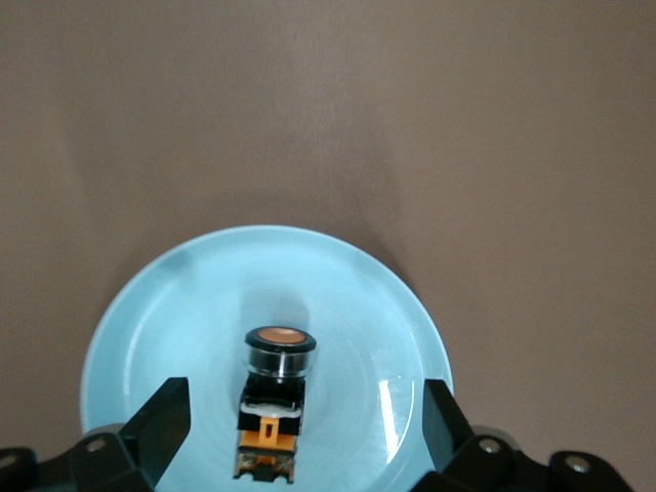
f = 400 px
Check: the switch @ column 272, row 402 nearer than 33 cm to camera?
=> Yep
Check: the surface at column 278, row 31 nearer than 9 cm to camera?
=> Nope
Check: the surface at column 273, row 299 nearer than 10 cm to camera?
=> Nope
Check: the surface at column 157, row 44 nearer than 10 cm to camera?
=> Nope
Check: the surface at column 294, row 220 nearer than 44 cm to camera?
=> Yep
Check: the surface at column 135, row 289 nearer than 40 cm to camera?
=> Yep
